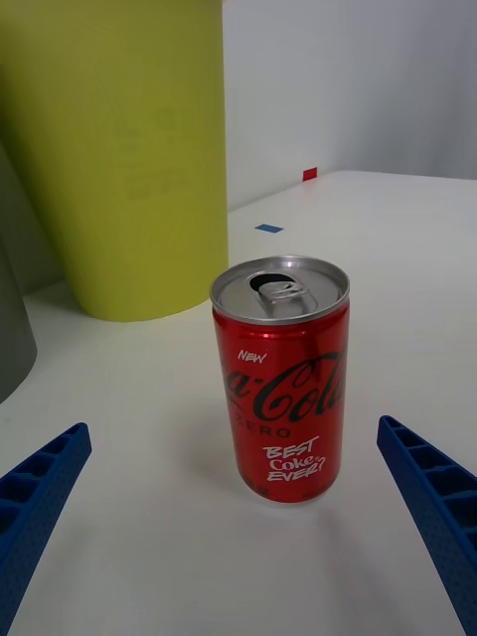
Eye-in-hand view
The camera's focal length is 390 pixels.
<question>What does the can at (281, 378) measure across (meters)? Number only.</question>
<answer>0.048</answer>
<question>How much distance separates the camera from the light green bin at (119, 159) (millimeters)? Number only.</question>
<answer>266</answer>
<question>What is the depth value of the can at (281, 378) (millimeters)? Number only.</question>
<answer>137</answer>
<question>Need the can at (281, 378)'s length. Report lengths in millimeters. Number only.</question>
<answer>110</answer>
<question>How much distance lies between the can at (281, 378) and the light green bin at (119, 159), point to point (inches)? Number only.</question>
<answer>8.2</answer>
